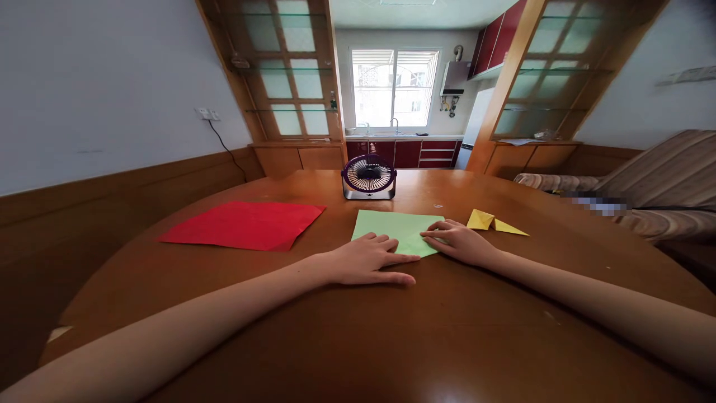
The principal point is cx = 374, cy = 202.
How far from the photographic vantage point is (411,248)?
0.338 metres

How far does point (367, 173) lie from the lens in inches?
21.04

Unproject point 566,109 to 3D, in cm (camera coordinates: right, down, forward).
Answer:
(190.8, -123.1, 177.1)

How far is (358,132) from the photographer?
3.151 metres

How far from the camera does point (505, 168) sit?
1750 millimetres

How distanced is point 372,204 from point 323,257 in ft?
1.000

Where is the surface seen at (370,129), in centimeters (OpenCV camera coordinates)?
(-7.5, -173.8, 319.1)

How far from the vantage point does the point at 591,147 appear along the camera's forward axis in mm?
1547

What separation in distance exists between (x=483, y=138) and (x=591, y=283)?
6.800ft

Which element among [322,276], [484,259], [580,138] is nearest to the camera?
[322,276]

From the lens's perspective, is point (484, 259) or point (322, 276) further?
point (484, 259)

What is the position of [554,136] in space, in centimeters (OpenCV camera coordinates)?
(195.9, -96.4, 194.5)

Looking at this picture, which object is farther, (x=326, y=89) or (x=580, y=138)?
(x=580, y=138)

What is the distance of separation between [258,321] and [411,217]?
347 millimetres

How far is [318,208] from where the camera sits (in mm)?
492

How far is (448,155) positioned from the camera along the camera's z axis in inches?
134.36

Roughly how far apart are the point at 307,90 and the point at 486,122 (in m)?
1.732

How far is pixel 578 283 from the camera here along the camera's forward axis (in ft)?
0.717

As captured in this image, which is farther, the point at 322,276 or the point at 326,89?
the point at 326,89

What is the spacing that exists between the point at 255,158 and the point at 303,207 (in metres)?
1.594

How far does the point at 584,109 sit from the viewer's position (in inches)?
67.62

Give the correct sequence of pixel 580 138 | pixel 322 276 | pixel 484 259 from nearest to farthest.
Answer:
pixel 322 276 → pixel 484 259 → pixel 580 138

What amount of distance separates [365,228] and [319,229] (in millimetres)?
106
